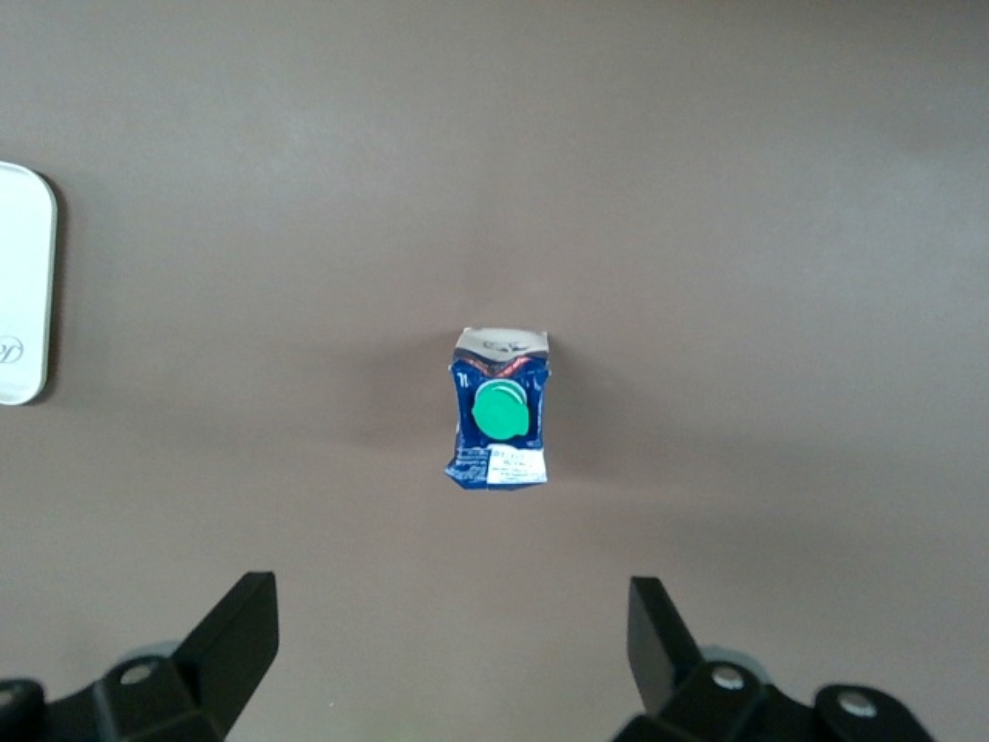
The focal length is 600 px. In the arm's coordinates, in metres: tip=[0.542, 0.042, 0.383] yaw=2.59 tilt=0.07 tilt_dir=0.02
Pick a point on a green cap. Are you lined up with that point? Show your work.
Green cap: pixel (499, 410)
Going straight down, the gripper lands at: (494, 427)
Error right in the picture ≈ 0.003 m
Error up in the picture ≈ 0.010 m
Picture right, in the arm's axes = (cos(yaw), sin(yaw)) = (cos(2.59), sin(2.59)) = (-0.852, 0.524)
Picture up, in the arm's axes = (-sin(yaw), cos(yaw)) = (-0.524, -0.852)
Move = error right * picture right + error up * picture up = 0.003 * (-0.852, 0.524) + 0.010 * (-0.524, -0.852) = (-0.008, -0.007) m
Target = tip + move = (0.542, 0.042) + (-0.008, -0.007) = (0.534, 0.035) m
Distance to move = sqrt((-0.008)^2 + (-0.007)^2) = 0.011 m
Lined up (within 0.02 m)? 0.011 < 0.02, so yes
